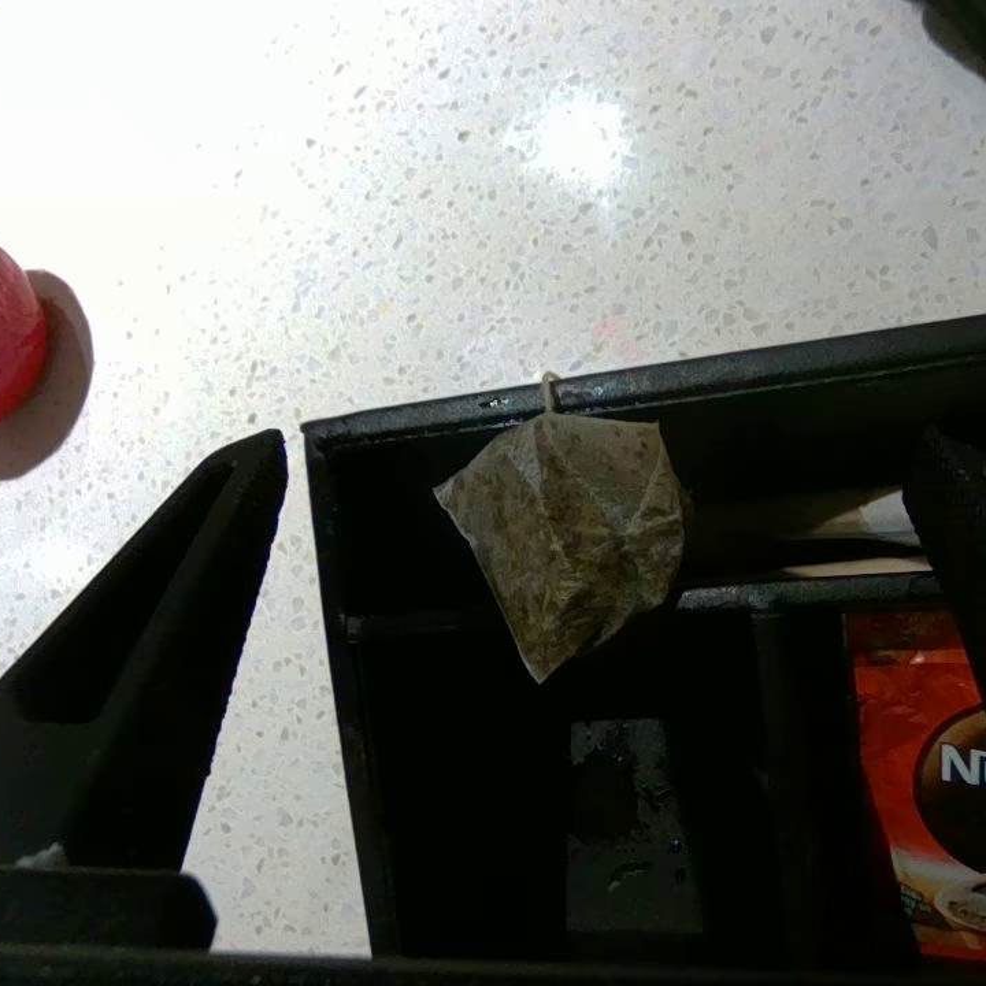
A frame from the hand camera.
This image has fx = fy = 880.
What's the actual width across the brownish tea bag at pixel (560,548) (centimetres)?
~3.7 centimetres
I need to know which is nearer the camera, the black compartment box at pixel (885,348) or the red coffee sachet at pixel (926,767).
the black compartment box
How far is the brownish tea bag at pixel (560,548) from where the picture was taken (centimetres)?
~14.0 centimetres
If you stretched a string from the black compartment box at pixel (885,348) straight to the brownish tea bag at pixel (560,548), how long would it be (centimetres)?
~5.8 centimetres
